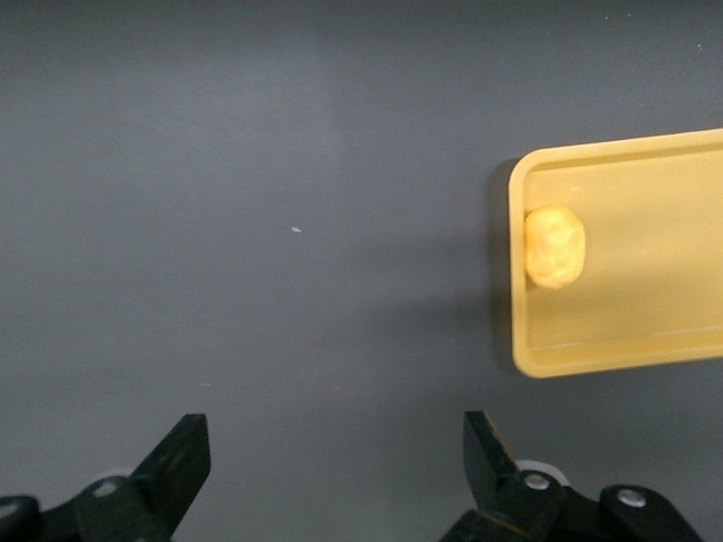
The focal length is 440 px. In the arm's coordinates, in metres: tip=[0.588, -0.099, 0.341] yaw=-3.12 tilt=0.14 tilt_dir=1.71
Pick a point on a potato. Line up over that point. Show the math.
Potato: pixel (554, 228)
Where the gripper would land: (350, 261)
Gap right in the picture ~ 0.217 m
Gap up in the picture ~ 0.038 m
Picture right, in the arm's axes = (cos(yaw), sin(yaw)) = (cos(-3.12), sin(-3.12)) = (-1.000, -0.022)
Picture up, in the arm's axes = (-sin(yaw), cos(yaw)) = (0.022, -1.000)
Move = gap right * picture right + gap up * picture up = 0.217 * (-1.000, -0.022) + 0.038 * (0.022, -1.000) = (-0.216, -0.043) m
New position = tip + move = (0.588, -0.099) + (-0.216, -0.043) = (0.372, -0.142) m
Length of the move = sqrt((-0.216)**2 + (-0.043)**2) = 0.220 m
Lined up to begin with (within 0.02 m)? 0.220 >= 0.02, so no
